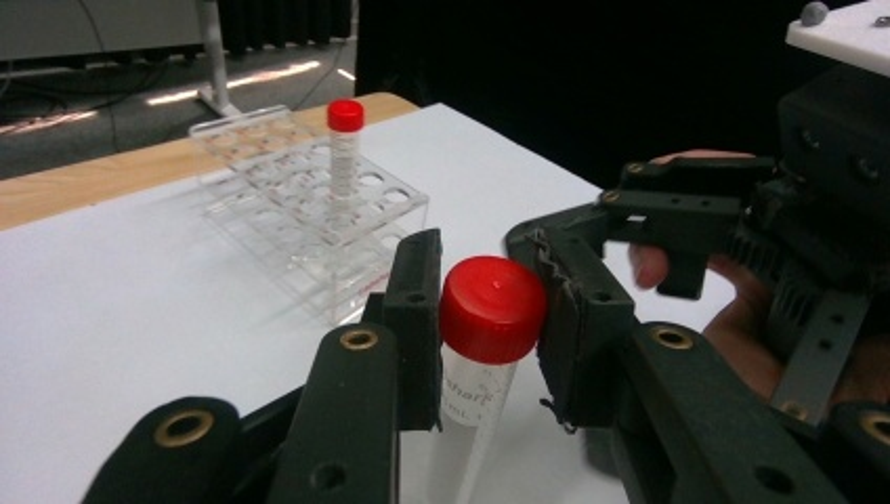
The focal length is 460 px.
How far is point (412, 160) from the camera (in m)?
0.47
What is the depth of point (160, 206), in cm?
35.3
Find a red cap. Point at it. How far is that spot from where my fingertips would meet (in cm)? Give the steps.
Where the fingertips would meet: pixel (483, 283), depth ≈ 11.4 cm
Red cap: pixel (492, 305), depth ≈ 8.5 cm
Forward = object depth − fingertip depth = 8.5 − 11.4 = -2.9 cm
Right of the fingertips ≈ -0.1 cm
Down from the fingertips ≈ 0.2 cm
Straight-line distance = √(forward² + right² + down²) = √((-2.9)² + (-0.1)² + 0.2²) = 2.9 cm
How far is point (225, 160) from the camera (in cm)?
29.7
